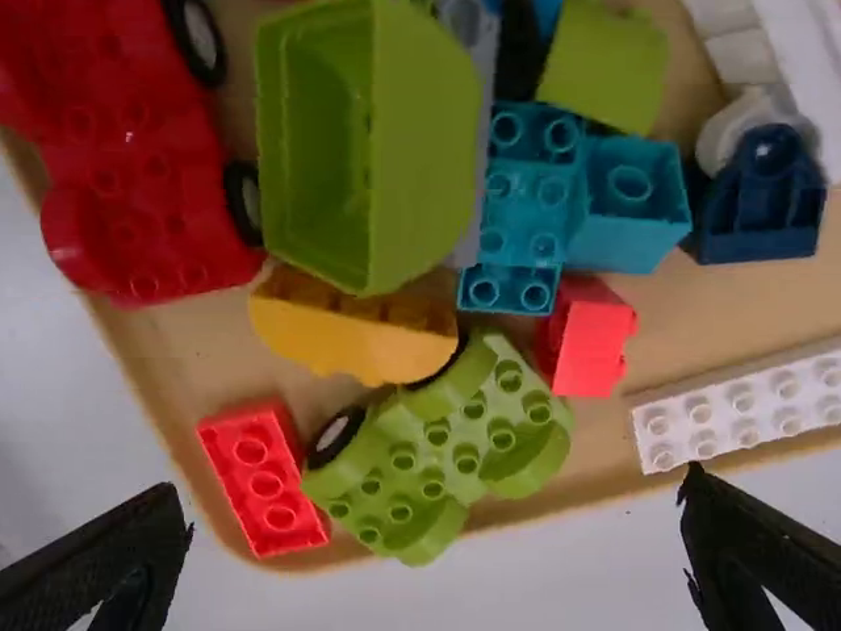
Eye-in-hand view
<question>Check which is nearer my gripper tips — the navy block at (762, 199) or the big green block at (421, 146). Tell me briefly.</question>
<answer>The big green block.</answer>
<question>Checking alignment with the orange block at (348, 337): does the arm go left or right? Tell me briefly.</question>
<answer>Going by the photo, left.</answer>
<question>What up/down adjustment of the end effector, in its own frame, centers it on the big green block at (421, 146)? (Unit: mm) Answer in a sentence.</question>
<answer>It's 57 mm up.</answer>
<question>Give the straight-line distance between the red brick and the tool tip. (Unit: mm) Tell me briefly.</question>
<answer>Estimated at 130 mm.</answer>
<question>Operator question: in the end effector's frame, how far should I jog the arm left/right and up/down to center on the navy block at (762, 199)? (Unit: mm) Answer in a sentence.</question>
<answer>Shift 92 mm to the right and 41 mm up.</answer>
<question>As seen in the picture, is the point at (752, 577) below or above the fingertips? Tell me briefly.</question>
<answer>In the picture, the point at (752, 577) is below the fingertips.</answer>
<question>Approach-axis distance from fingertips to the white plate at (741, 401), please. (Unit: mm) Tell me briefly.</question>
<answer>Still 91 mm.</answer>
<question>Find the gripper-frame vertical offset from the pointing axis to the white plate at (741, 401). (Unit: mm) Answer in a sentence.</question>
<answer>Go 41 mm down.</answer>
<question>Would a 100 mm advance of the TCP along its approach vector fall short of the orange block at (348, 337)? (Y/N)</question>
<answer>N</answer>
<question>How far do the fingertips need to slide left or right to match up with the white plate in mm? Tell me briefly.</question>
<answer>Around 118 mm to the right.</answer>
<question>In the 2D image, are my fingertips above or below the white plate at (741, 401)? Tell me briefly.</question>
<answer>The fingertips appear below the white plate at (741, 401) in the 2D image.</answer>
